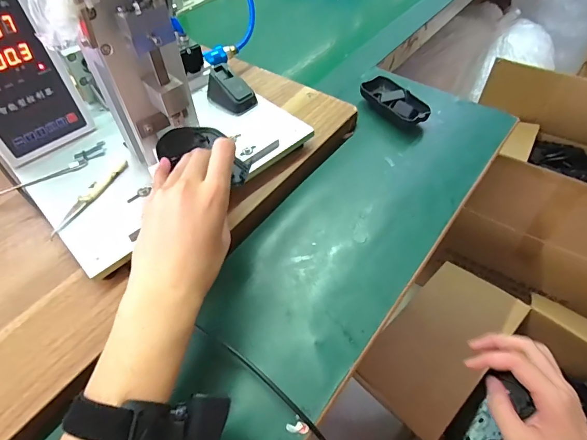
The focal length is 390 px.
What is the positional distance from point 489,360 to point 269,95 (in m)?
0.446

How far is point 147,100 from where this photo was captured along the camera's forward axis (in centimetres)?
37.6

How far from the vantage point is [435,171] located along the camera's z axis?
0.515 m

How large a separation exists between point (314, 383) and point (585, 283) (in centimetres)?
85.1

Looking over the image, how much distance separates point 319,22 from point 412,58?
334 millimetres

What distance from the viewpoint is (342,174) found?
50.5cm

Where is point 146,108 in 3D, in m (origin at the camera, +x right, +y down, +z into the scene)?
(-0.145, -0.110, 0.381)

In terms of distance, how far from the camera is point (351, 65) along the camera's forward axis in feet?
2.297

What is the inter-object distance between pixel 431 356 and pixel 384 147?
41.3cm

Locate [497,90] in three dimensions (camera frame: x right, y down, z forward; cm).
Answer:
(56.0, -35.6, 105.9)

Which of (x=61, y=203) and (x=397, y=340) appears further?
(x=397, y=340)

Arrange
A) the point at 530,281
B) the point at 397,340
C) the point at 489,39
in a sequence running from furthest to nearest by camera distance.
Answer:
the point at 489,39 > the point at 530,281 > the point at 397,340

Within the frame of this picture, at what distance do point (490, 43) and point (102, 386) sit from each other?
1377 mm

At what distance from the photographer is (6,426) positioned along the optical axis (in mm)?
305

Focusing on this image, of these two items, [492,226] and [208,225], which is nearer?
[208,225]

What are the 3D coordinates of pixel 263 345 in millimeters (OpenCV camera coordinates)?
(-29, 120, 369)

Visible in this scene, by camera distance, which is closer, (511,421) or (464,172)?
(511,421)

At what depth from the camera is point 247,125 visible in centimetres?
49.3

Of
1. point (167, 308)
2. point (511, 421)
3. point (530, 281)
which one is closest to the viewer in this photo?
point (167, 308)

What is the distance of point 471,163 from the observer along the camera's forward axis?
0.517m

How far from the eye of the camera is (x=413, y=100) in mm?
568

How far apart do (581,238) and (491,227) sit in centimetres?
17.0

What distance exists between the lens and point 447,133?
1.827 ft
